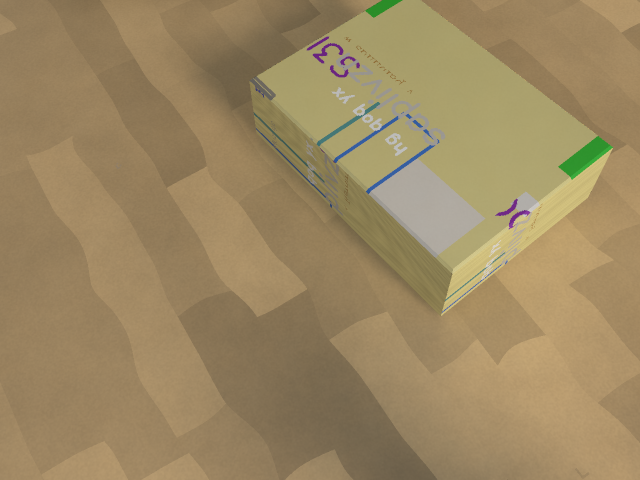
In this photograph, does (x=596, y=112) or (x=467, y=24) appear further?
(x=467, y=24)

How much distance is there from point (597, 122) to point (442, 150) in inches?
2.88

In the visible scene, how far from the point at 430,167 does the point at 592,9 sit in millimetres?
122

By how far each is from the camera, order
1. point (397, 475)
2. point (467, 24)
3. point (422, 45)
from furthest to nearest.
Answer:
1. point (467, 24)
2. point (422, 45)
3. point (397, 475)

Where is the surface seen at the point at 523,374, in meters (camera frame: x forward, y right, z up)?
(0.216, 0.057, -0.038)

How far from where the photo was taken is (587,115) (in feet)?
0.866

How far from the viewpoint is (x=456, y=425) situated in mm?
208

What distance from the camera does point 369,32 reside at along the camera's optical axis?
0.813 feet

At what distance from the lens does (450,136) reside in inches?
8.86

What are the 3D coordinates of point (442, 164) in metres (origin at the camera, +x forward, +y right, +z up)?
(0.220, 0.035, 0.022)

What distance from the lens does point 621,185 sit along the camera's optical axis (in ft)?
0.815

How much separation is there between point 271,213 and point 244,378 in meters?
0.056

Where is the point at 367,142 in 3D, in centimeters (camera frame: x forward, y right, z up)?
(22.4, 1.4, 2.9)

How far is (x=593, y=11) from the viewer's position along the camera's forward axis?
29.0cm

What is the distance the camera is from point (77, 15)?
293 mm

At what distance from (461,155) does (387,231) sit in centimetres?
3.1

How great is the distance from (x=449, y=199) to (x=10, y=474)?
14.0cm

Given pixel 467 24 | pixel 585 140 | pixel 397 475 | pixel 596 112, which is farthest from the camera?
pixel 467 24

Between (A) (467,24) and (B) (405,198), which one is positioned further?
(A) (467,24)

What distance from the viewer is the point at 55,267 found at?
236mm

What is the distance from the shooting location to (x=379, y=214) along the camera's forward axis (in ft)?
0.715

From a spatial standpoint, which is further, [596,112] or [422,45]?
[596,112]

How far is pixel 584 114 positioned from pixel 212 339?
14.9cm
